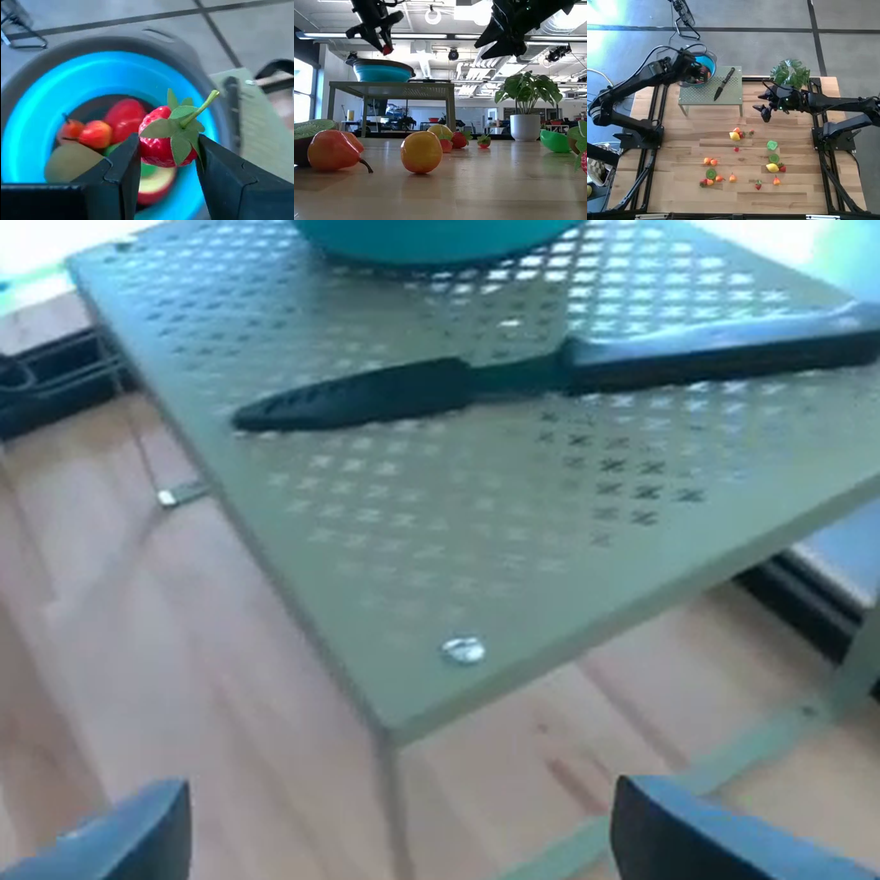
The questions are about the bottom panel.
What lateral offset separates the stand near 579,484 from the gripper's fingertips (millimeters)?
right by 62
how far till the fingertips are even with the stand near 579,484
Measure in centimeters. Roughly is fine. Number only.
16
